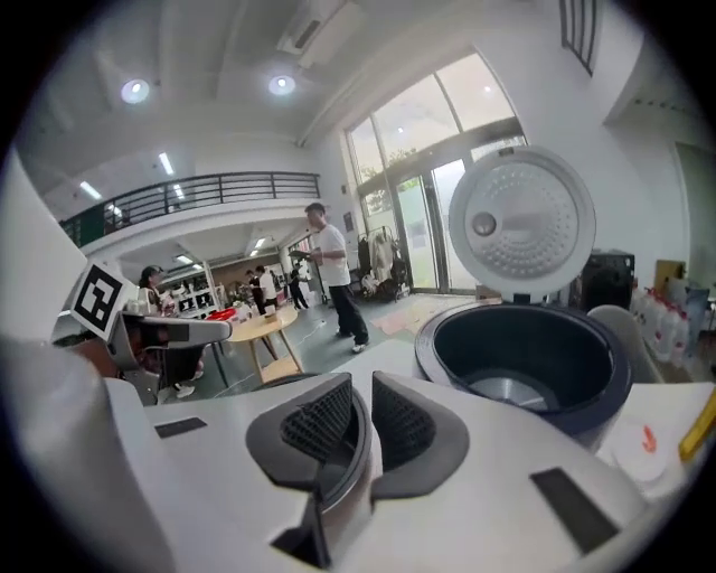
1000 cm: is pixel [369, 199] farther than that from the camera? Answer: no
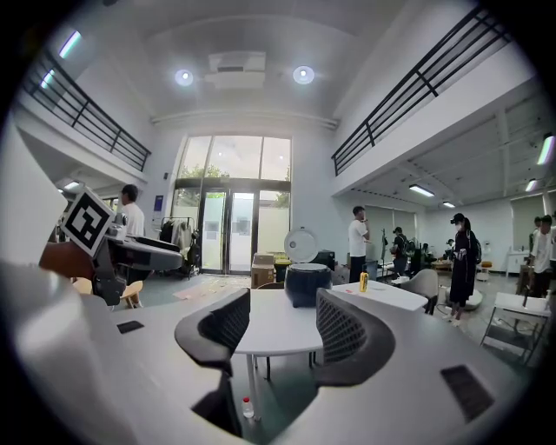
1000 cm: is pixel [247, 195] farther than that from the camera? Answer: no
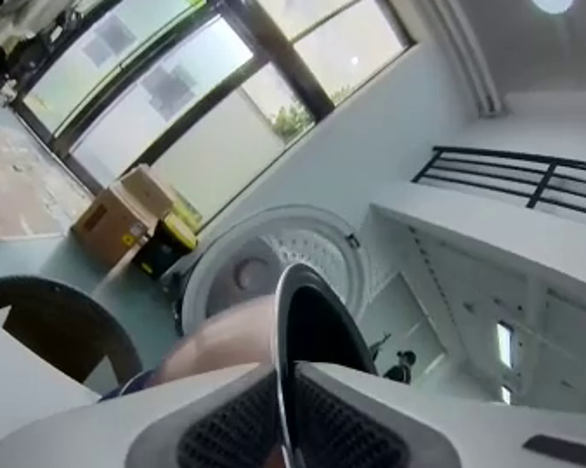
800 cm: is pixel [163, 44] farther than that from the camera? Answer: no
